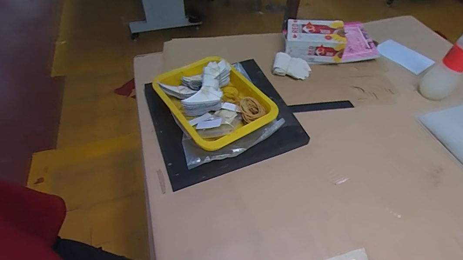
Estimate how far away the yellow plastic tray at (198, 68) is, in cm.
61.5
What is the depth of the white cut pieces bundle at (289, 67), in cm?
74.1
